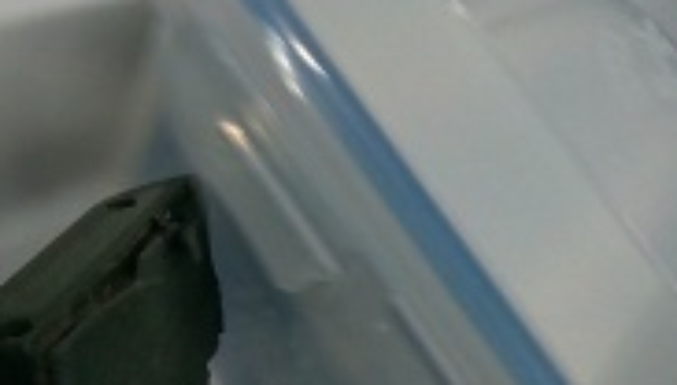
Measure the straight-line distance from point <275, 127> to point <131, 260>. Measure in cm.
Around 1.9 centimetres, point to point.
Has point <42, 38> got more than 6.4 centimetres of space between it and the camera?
Yes
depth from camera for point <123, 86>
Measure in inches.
Maybe 6.2 inches.
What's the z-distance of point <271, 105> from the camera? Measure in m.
Roughly 0.083 metres from the viewpoint.
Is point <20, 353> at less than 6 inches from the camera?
Yes
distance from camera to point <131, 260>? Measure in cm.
Depth: 8.2 centimetres.
